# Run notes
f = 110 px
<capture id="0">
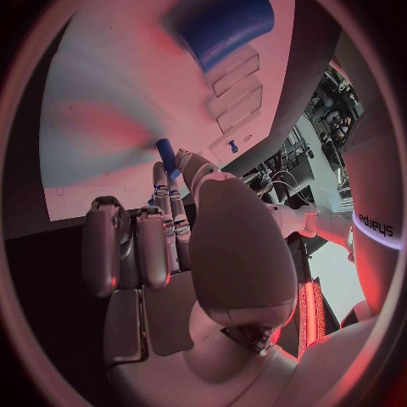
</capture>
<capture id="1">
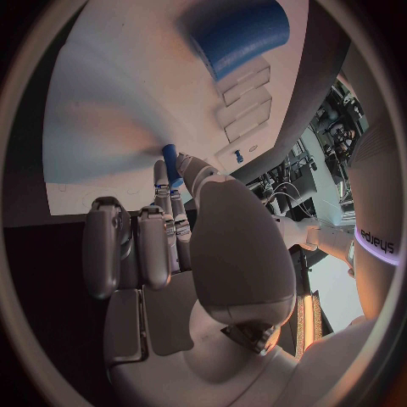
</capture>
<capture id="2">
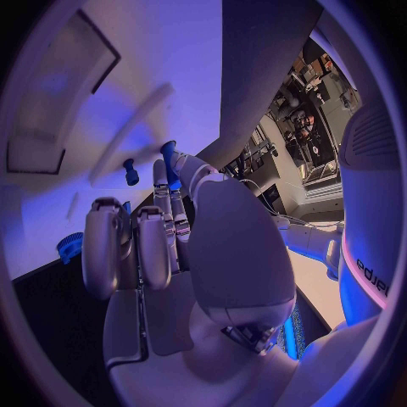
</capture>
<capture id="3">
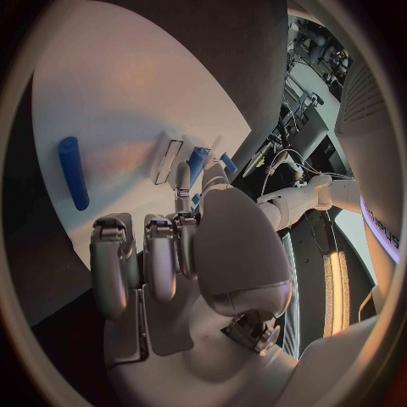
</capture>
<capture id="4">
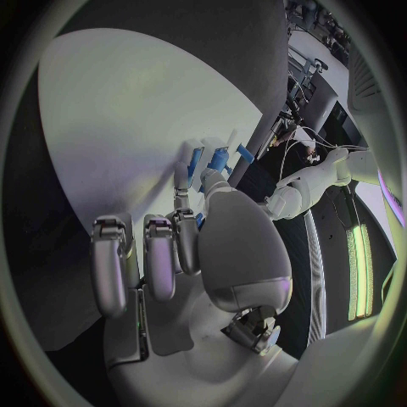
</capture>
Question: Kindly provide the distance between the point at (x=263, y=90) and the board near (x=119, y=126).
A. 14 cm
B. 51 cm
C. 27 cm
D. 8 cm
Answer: C

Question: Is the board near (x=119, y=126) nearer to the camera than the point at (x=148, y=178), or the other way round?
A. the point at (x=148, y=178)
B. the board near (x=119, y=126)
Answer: B

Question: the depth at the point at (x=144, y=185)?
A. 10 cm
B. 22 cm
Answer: A

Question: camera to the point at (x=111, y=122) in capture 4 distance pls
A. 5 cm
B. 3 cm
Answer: A

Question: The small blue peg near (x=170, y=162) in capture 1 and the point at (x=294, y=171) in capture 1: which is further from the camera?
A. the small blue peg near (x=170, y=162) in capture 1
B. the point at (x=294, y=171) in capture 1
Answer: B

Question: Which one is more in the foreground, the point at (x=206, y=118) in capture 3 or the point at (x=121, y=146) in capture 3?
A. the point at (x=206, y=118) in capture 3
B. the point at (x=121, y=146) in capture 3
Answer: B

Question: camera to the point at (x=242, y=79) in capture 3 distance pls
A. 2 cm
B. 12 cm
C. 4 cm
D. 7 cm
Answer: B

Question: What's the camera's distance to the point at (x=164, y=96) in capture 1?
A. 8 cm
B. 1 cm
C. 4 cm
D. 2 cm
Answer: A

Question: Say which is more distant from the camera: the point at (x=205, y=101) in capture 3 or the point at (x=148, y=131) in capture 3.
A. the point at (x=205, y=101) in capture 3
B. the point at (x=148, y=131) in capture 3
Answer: A

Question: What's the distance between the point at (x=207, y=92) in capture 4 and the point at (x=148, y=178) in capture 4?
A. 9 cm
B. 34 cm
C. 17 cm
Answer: A

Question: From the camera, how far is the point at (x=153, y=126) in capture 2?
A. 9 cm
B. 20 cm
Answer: A

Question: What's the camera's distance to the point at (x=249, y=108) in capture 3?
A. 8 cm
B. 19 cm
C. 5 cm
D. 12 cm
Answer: B

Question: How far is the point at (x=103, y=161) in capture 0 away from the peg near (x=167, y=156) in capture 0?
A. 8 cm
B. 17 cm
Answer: A

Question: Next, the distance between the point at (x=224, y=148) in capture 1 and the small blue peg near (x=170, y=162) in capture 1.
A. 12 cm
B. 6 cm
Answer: A

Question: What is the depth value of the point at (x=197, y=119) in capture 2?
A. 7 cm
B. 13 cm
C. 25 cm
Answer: B

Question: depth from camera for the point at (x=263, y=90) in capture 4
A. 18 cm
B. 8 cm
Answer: A

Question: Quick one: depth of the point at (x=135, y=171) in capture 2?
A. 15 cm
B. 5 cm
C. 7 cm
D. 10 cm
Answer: D

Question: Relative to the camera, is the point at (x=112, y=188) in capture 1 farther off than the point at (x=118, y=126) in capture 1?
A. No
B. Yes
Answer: B

